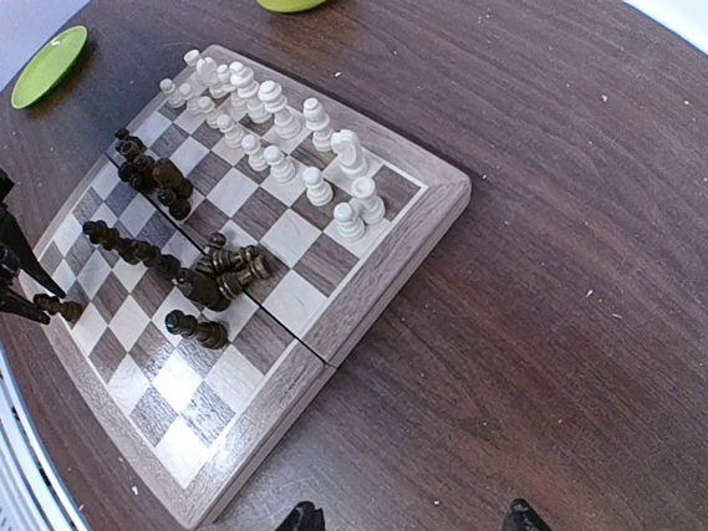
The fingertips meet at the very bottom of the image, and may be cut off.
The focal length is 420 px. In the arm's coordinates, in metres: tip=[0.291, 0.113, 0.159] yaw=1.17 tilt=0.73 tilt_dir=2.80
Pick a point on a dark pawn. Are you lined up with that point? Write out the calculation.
Dark pawn: pixel (208, 332)
Spot straight below the gripper: (426, 467)
Offset right in the picture ≈ -0.121 m
Offset up in the picture ≈ 0.076 m
Picture right, in the arm's axes = (cos(yaw), sin(yaw)) = (cos(1.17), sin(1.17)) = (0.390, 0.921)
Picture up, in the arm's axes = (-sin(yaw), cos(yaw)) = (-0.921, 0.390)
Move = offset right * picture right + offset up * picture up = -0.121 * (0.390, 0.921) + 0.076 * (-0.921, 0.390) = (-0.117, -0.082) m
Target = tip + move = (0.291, 0.113) + (-0.117, -0.082) = (0.174, 0.031) m
Distance to move = sqrt((-0.117)^2 + (-0.082)^2) = 0.143 m
Lined up (within 0.02 m)? 0.143 >= 0.02, so no
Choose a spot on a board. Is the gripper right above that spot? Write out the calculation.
Board: pixel (194, 415)
Spot straight below the gripper: (426, 467)
Offset right in the picture ≈ -0.139 m
Offset up in the picture ≈ 0.028 m
Picture right, in the arm's axes = (cos(yaw), sin(yaw)) = (cos(1.17), sin(1.17)) = (0.390, 0.921)
Picture up, in the arm's axes = (-sin(yaw), cos(yaw)) = (-0.921, 0.390)
Move = offset right * picture right + offset up * picture up = -0.139 * (0.390, 0.921) + 0.028 * (-0.921, 0.390) = (-0.080, -0.117) m
Target = tip + move = (0.291, 0.113) + (-0.080, -0.117) = (0.211, -0.004) m
Distance to move = sqrt((-0.080)^2 + (-0.117)^2) = 0.142 m
Lined up (within 0.02 m)? 0.142 >= 0.02, so no
